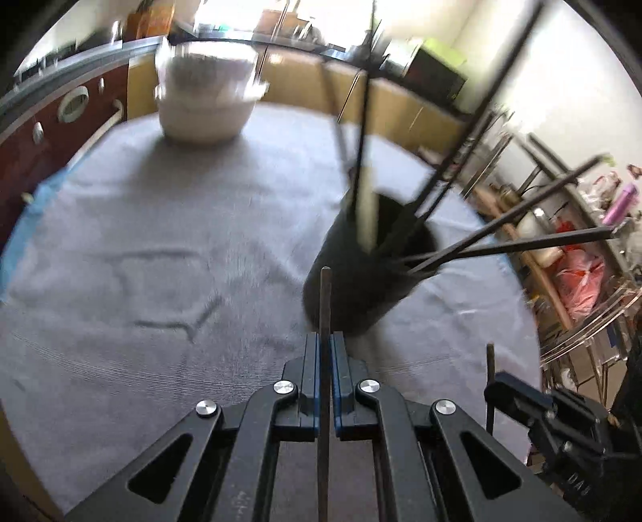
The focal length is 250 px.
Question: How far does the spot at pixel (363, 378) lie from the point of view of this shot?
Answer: 3.3 inches from the camera.

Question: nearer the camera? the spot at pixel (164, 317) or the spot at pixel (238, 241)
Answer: The spot at pixel (164, 317) is the nearer one.

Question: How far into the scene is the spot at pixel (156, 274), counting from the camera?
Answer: Somewhere near 7.5 inches.

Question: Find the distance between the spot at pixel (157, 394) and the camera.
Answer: The spot at pixel (157, 394) sits about 5.5 inches away.

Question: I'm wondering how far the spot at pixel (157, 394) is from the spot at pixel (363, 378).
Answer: About 6.2 inches apart.

